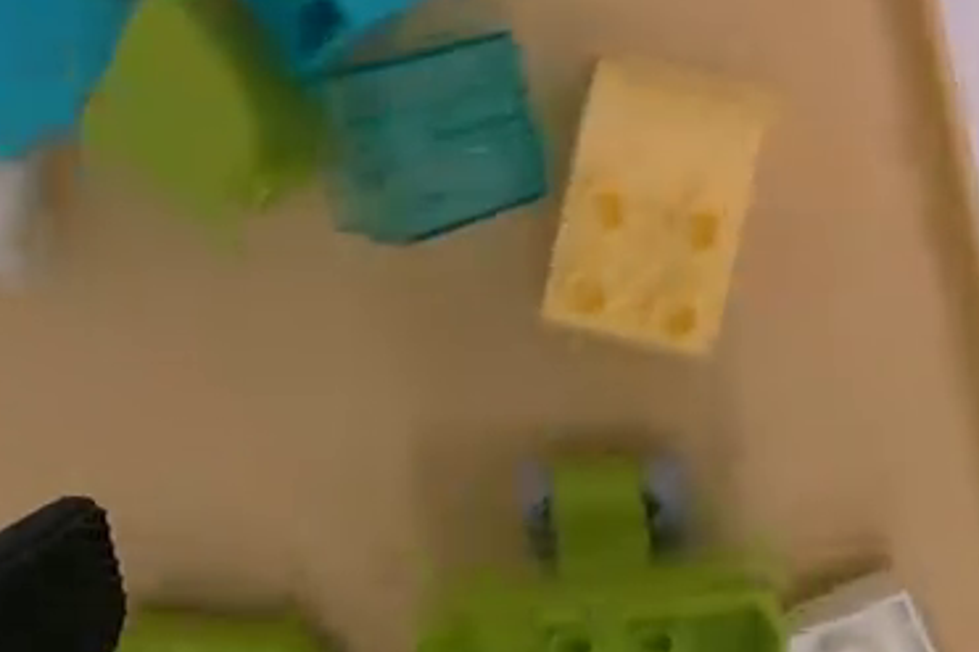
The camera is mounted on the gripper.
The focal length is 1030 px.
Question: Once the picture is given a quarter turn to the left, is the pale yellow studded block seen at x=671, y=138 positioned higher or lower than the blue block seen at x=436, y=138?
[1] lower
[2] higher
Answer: [2] higher

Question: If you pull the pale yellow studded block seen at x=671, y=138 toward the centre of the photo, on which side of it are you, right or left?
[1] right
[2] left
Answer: [2] left

